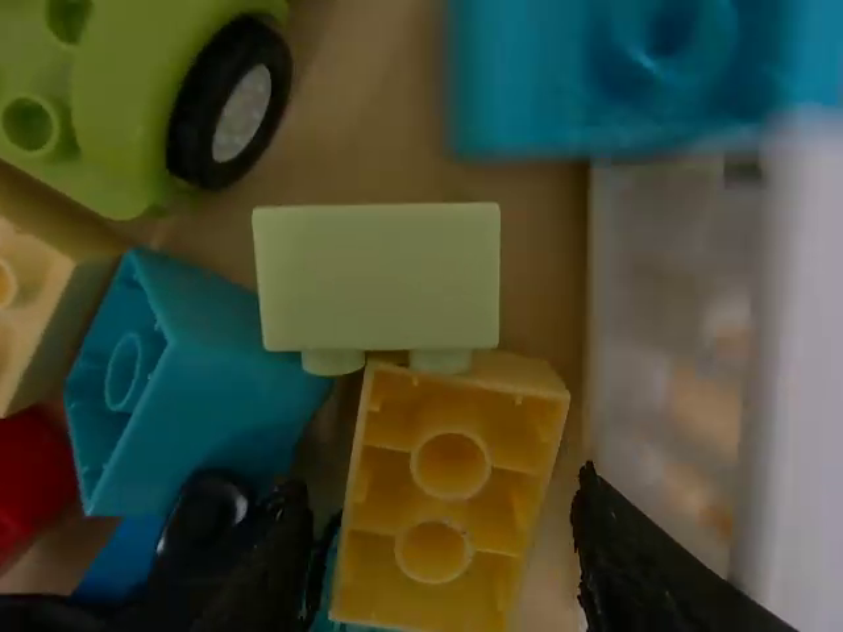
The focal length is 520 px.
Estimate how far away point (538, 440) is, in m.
0.084
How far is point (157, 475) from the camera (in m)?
0.082
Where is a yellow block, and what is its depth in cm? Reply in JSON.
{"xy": [441, 494], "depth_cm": 8.2}
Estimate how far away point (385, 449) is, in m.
0.085
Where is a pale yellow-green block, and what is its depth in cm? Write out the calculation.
Position in the image: (377, 278)
Edge pixels: (258, 292), (499, 287)
Size in the image = √((499 − 258)² + (292 − 287)²) = 241 px
Physical size ≈ 3.2 cm
Depth = focal length × physical size ÷ size in the image = 520 × 3.2 ÷ 241 = 6.9 cm
